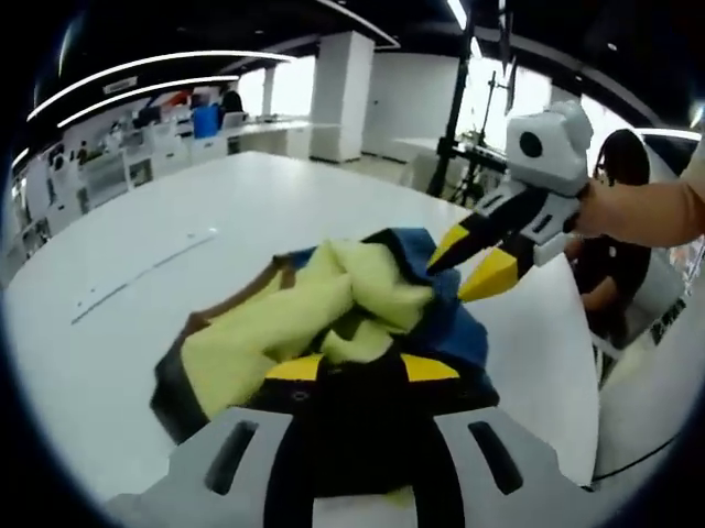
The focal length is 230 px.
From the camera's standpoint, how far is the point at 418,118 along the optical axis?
3.798 metres

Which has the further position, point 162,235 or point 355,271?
point 162,235

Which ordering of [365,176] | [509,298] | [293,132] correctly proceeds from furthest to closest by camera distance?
[293,132] → [365,176] → [509,298]

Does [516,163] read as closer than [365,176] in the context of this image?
Yes

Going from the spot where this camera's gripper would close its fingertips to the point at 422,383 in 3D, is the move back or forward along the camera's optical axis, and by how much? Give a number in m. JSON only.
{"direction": "back", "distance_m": 0.045}

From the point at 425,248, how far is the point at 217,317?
20.6 cm

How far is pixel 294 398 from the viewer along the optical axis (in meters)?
0.069

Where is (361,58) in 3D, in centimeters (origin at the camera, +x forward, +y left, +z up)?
(296.9, -0.1, 352.8)

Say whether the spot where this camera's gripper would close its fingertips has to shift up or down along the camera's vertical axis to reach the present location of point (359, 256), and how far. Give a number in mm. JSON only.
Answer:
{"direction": "up", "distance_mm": 53}

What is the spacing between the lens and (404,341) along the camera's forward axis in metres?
0.153

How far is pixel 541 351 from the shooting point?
19.2cm

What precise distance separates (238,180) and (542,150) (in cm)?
61.8

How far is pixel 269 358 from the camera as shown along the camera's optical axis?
0.386 feet

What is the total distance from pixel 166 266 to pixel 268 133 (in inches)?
117.50

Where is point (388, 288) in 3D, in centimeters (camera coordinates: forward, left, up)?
(16.4, -1.9, -2.0)

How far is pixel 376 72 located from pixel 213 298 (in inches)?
206.07

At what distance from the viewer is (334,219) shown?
384 mm

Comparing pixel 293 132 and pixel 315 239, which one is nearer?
pixel 315 239

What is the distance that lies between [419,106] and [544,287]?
4.566 meters

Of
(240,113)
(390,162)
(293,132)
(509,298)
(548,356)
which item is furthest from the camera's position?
(390,162)

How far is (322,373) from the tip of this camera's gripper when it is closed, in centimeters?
3.6

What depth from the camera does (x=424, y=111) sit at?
12.027 feet

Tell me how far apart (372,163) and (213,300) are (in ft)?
14.514

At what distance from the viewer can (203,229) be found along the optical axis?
0.317m

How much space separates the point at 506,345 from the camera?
19.9cm

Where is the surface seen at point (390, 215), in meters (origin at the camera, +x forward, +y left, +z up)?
(0.423, -0.053, 0.083)

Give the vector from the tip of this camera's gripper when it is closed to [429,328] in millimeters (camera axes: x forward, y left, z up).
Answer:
(33, -51, 2)
